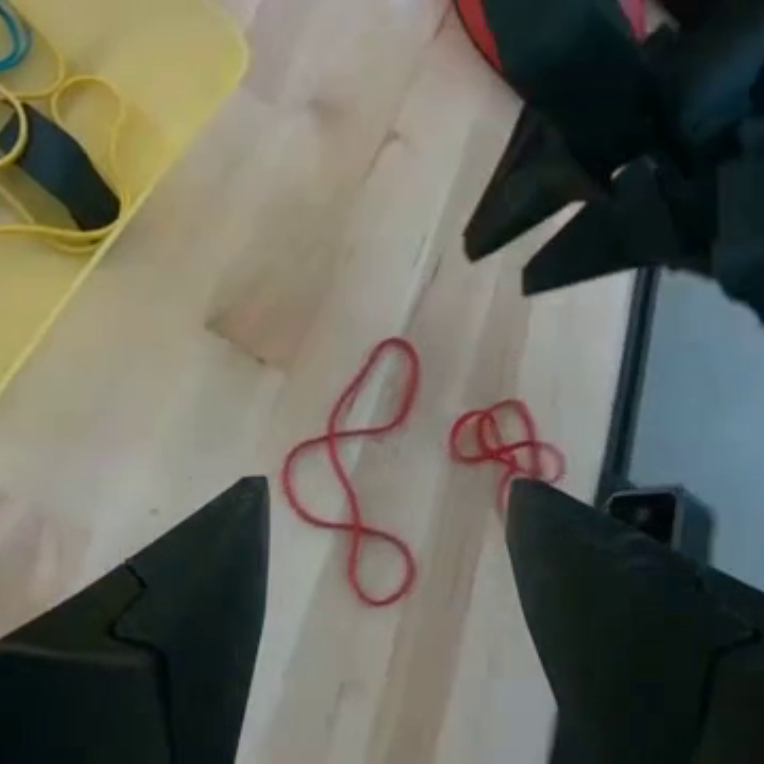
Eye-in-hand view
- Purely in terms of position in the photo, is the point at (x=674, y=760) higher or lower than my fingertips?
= lower
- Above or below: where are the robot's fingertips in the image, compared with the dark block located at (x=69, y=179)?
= below
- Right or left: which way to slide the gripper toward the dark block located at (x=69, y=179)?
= left
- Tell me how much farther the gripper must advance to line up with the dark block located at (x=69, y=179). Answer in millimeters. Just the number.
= 184
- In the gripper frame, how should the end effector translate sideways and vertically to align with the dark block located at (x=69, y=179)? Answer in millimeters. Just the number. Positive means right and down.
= -113, -40
